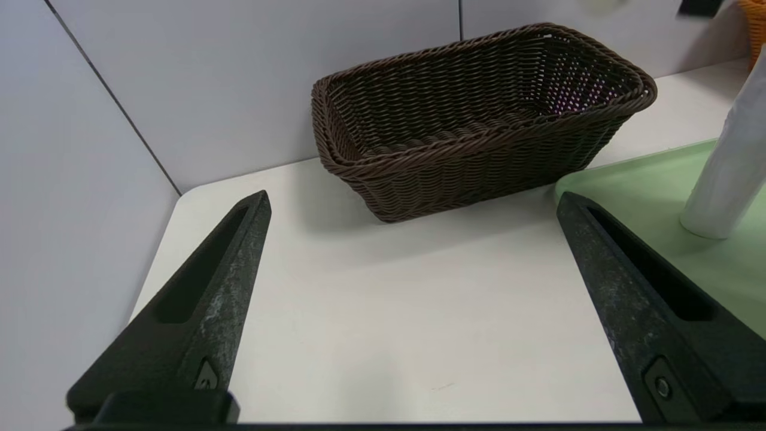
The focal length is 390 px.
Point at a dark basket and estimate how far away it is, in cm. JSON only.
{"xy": [479, 120], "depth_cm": 49.2}
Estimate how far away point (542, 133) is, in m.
0.31
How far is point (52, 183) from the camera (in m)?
0.33
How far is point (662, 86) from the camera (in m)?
0.49
